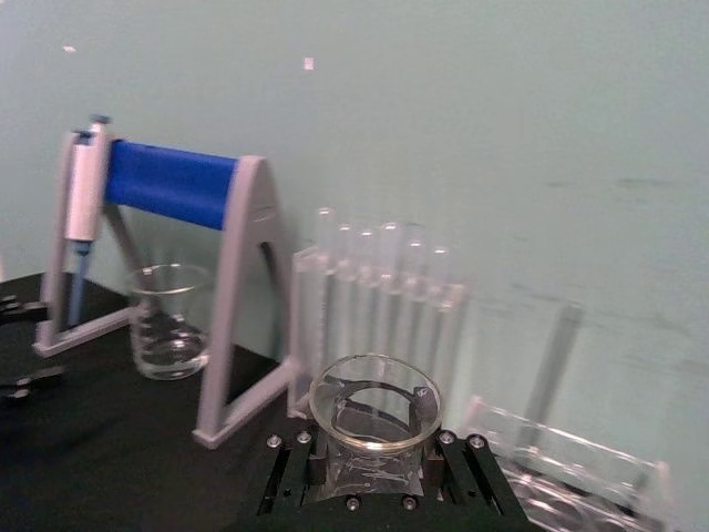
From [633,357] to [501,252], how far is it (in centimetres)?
13.4

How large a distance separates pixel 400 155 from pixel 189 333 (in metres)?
0.317

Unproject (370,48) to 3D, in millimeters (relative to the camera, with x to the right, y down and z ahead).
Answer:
(17, -198, 393)

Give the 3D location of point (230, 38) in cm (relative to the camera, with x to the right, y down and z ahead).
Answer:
(-13.1, -24.7, 46.9)

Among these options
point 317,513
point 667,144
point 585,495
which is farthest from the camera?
point 585,495

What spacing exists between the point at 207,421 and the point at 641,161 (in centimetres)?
42.9

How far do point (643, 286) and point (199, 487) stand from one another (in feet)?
1.316

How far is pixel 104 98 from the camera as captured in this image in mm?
607

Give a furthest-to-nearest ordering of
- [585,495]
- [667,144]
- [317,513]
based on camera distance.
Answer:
[585,495]
[667,144]
[317,513]

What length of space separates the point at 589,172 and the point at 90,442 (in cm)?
50.2

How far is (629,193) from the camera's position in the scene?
322mm

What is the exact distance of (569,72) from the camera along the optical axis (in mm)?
321

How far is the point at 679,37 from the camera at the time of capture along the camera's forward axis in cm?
28.5

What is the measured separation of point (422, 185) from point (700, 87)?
0.681 feet

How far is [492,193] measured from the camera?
1.227 feet

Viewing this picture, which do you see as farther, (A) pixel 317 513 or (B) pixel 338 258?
(B) pixel 338 258

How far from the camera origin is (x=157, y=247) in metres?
0.643

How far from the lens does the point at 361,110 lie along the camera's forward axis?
0.415 metres

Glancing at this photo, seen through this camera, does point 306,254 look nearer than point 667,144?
No

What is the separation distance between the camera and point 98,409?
0.457 m

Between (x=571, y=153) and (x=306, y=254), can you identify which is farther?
(x=306, y=254)

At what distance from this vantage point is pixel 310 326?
45.3 cm

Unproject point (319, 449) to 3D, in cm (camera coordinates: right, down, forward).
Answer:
(-1.0, 5.8, 13.8)
